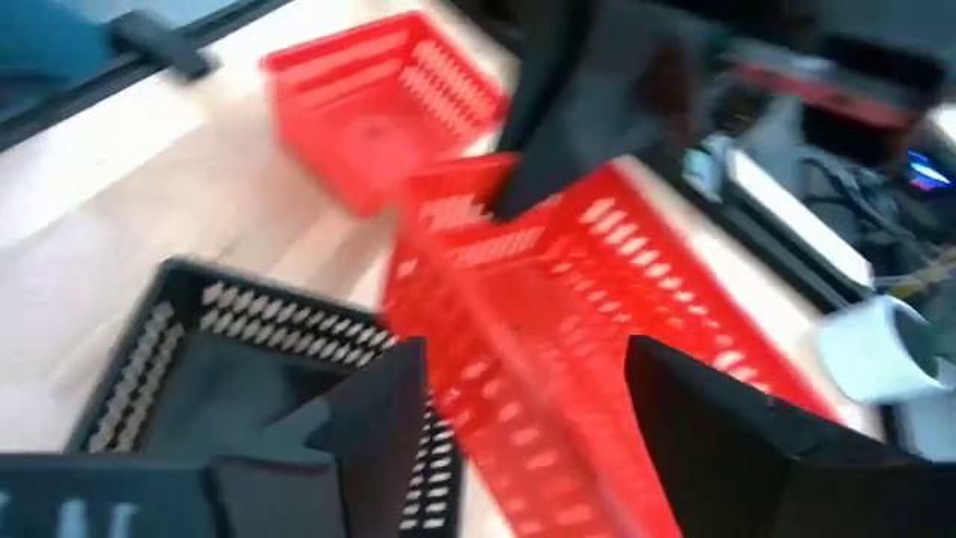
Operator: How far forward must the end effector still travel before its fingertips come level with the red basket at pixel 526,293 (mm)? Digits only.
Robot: 86
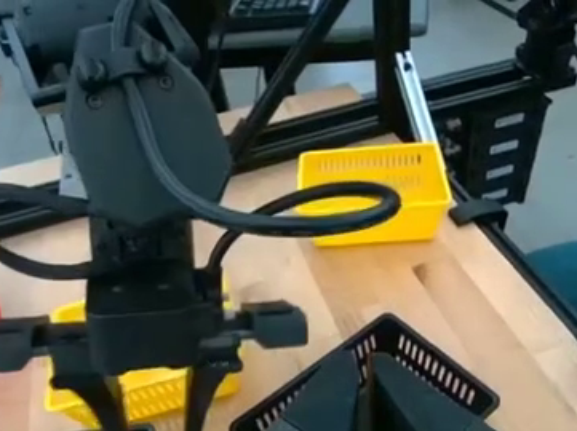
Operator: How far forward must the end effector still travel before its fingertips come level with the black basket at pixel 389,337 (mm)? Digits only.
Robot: 281
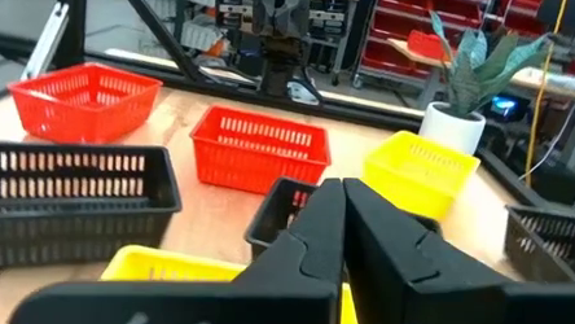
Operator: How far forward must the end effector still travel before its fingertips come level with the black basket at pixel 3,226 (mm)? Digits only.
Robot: 130
